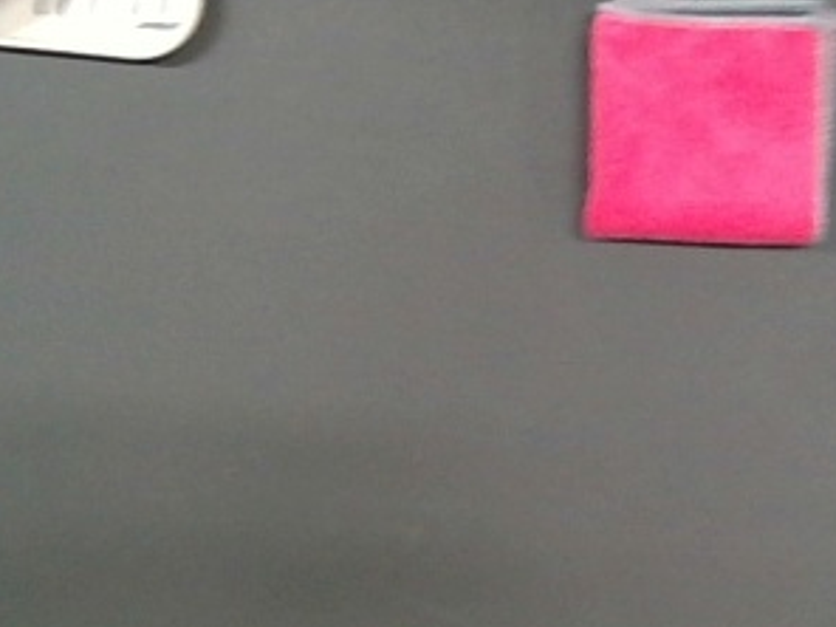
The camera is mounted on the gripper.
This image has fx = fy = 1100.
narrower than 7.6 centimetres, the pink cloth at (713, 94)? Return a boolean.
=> False
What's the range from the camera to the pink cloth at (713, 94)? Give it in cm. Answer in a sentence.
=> The pink cloth at (713, 94) has a depth from the camera of 54.7 centimetres.
